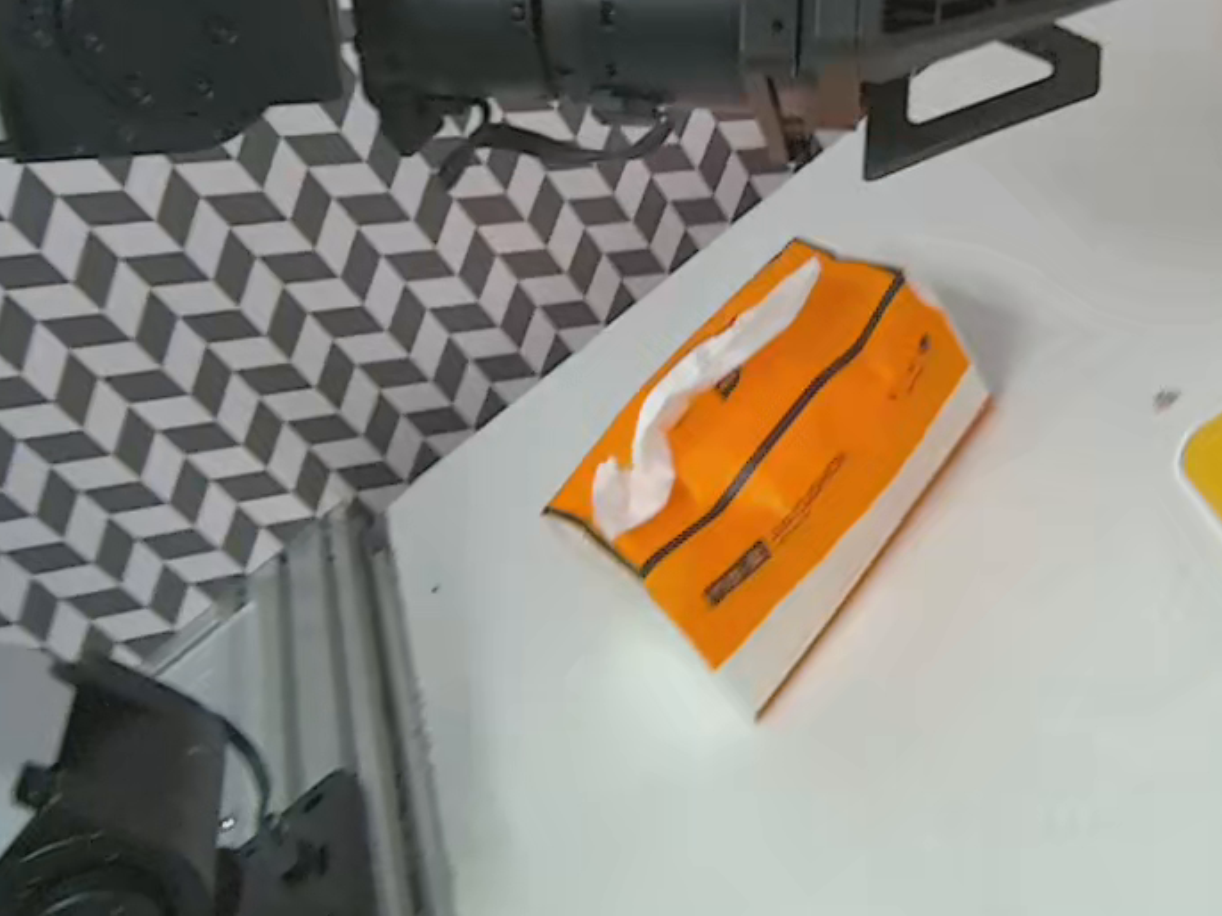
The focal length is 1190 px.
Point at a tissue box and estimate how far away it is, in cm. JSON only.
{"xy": [750, 482], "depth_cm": 42.7}
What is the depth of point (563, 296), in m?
0.713
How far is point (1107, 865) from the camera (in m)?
0.334
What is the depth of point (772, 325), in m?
0.448
